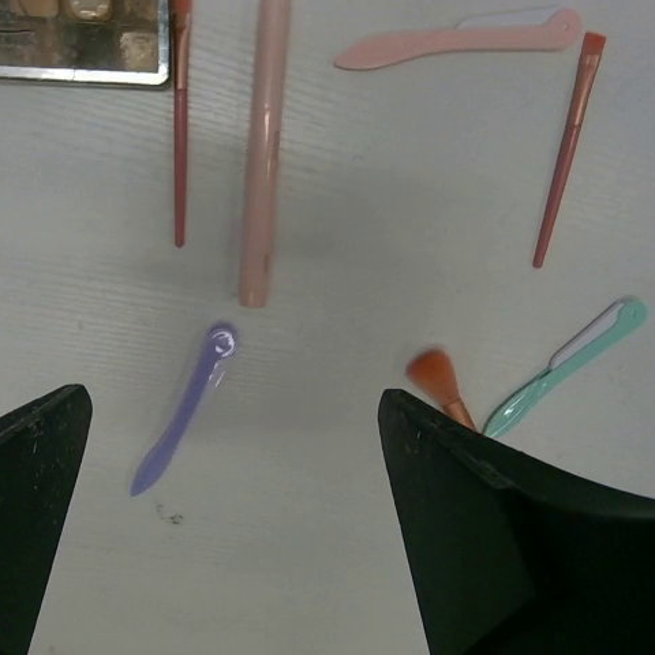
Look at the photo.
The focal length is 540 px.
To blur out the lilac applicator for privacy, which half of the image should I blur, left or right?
left
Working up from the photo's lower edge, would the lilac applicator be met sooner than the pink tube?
yes
